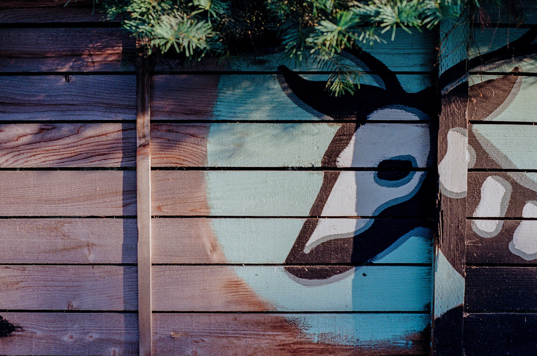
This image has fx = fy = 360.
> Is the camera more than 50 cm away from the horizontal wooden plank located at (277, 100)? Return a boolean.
True
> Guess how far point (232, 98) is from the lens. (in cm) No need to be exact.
108 cm
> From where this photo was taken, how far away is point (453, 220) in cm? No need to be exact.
107 cm
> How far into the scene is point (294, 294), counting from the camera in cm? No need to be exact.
111 cm
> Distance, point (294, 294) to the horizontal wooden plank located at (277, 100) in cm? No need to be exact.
59 cm
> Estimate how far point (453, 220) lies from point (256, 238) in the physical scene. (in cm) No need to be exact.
58 cm
